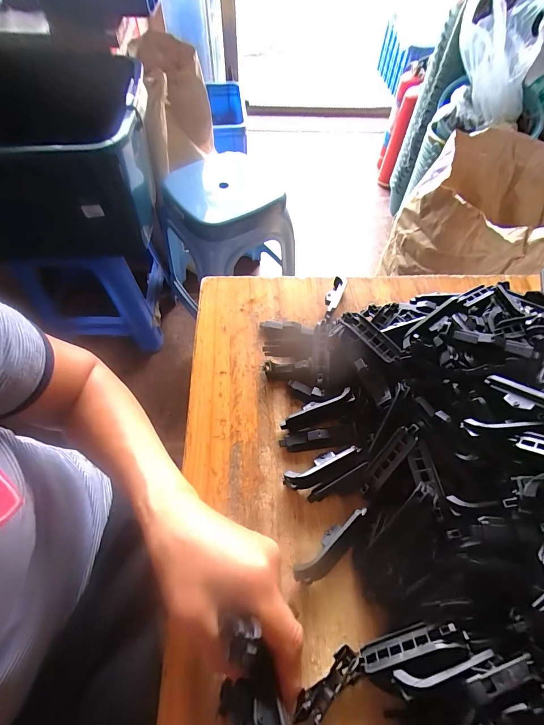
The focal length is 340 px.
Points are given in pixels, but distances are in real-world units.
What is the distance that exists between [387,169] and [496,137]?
2.939 ft

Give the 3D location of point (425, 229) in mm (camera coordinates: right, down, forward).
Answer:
(327, -282, 729)

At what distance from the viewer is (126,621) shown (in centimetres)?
34.0

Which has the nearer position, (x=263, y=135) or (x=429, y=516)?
(x=429, y=516)

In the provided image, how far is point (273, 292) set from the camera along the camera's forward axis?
415 millimetres

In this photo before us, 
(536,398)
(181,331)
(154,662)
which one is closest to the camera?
(536,398)

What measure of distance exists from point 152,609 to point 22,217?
1.205m

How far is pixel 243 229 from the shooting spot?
0.917 metres

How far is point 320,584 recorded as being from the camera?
0.266 metres

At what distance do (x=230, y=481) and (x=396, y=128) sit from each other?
1.584 metres

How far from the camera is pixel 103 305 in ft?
3.593

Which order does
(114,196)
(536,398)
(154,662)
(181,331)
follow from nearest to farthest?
1. (536,398)
2. (154,662)
3. (114,196)
4. (181,331)

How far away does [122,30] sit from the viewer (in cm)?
100.2

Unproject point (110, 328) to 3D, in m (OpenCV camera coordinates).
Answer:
(-0.547, -0.116, 1.160)

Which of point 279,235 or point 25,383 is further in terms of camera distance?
point 279,235

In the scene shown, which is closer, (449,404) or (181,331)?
(449,404)

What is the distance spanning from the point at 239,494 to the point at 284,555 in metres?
0.060

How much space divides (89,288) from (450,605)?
1.122m

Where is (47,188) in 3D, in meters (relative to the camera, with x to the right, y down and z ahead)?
(-0.628, -0.488, 0.962)

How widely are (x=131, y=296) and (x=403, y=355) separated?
97.5cm

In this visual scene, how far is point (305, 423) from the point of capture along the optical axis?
322 millimetres

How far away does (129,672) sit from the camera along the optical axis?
1.033 feet

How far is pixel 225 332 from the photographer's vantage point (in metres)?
0.380
